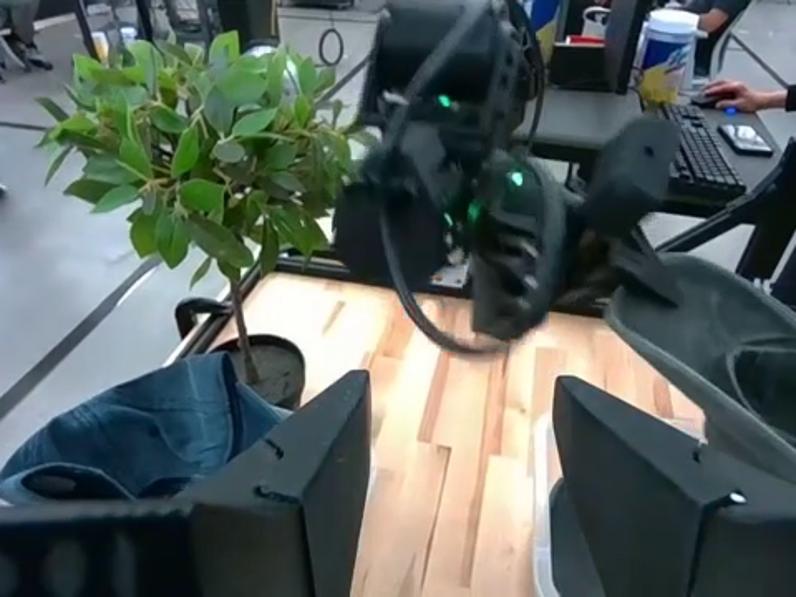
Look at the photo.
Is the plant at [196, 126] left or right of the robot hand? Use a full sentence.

Compared with the jaws, the plant is off to the left.

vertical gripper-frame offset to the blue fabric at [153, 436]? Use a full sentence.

To bring the jaws onto the blue fabric at [153, 436] vertically in the wrist view, the gripper should travel 8.5 inches down.

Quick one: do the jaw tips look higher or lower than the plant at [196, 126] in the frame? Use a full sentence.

The jaw tips are lower in the frame.

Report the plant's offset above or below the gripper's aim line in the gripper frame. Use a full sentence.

To line the gripper up with the plant in its own frame, it must move 1.7 inches up.

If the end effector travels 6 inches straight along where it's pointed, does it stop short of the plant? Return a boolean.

true

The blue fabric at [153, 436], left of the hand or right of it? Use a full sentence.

To center on the blue fabric at [153, 436], the arm must translate left.

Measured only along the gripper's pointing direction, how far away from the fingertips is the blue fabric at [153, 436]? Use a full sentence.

Along the gripper's pointing direction, the blue fabric at [153, 436] lies ahead of the fingertips by 12.0 inches.

